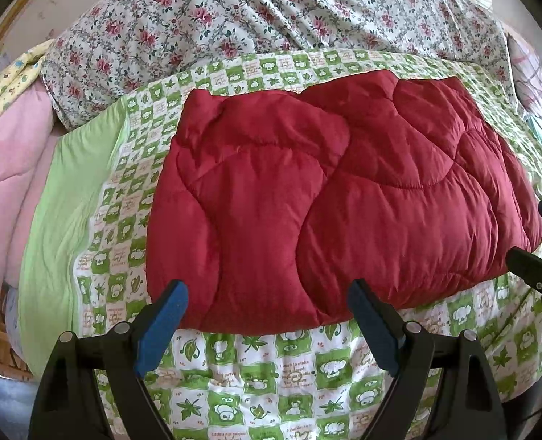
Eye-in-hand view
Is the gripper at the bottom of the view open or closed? Open
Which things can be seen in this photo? Red quilted garment, patterned sheet, other fabrics, gripper fingers
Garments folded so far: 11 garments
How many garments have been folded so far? 11 garments
How far from the camera would you say the green-checked sheet at (278, 391) is in mm? No need to be exact. Format: JSON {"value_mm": 187}
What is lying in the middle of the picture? It is a folded, red, quilted padded item that looks like a garment.
Tell me the distance from the viewpoint to point (189, 97). Use mm. No need to be exact. Format: JSON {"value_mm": 250}
Guess how far the folded red quilted garment at (336, 199) is from the lens. Use mm. No need to be exact. Format: JSON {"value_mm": 168}
Which sits further from the lens, point (413, 323) or point (213, 196)? Format: JSON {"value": "point (213, 196)"}
